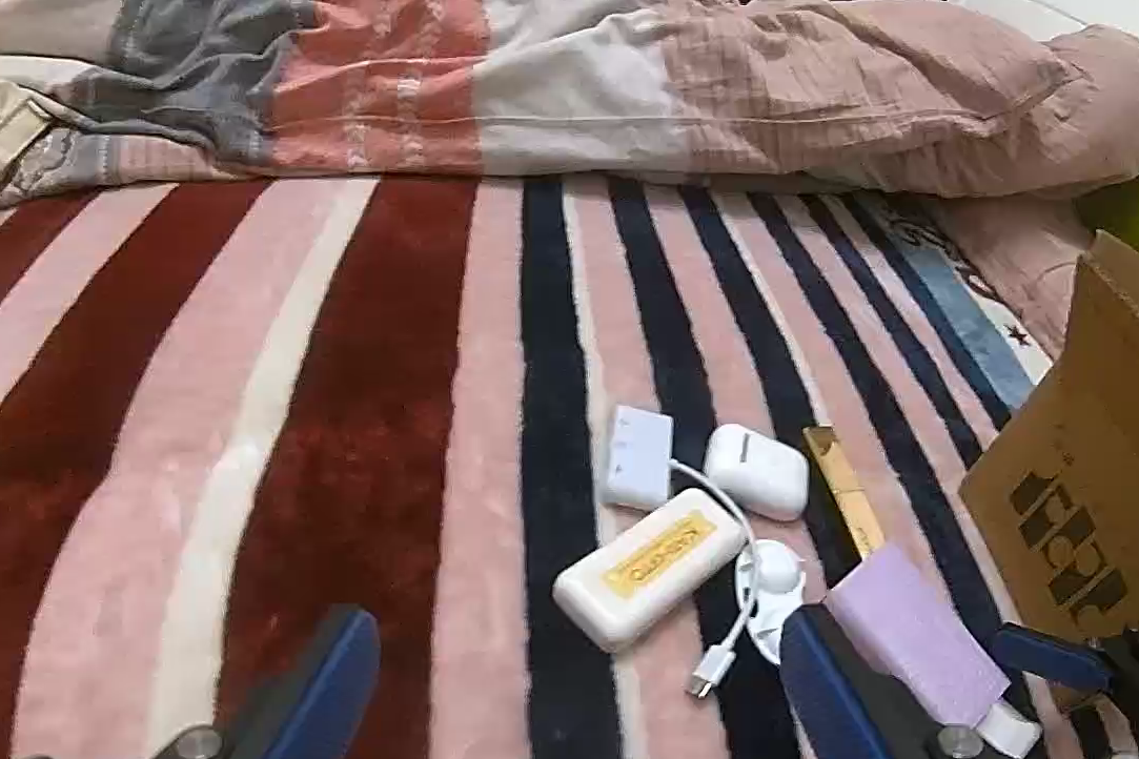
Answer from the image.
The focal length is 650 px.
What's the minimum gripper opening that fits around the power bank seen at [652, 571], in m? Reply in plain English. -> The power bank seen at [652, 571] is approximately 0.034 m in width.
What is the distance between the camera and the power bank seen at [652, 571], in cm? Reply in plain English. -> The power bank seen at [652, 571] lies at roughly 23.3 cm from the camera.
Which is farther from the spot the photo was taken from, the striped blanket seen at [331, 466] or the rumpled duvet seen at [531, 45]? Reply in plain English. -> Of the striped blanket seen at [331, 466] and the rumpled duvet seen at [531, 45], the more remote from the camera is the rumpled duvet.
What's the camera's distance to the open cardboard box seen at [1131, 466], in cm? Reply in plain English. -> In this image, the depth of the open cardboard box seen at [1131, 466] is roughly 21.2 cm.
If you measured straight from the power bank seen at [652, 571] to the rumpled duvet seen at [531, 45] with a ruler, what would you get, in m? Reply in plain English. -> The power bank seen at [652, 571] and the rumpled duvet seen at [531, 45] are 0.406 m apart.
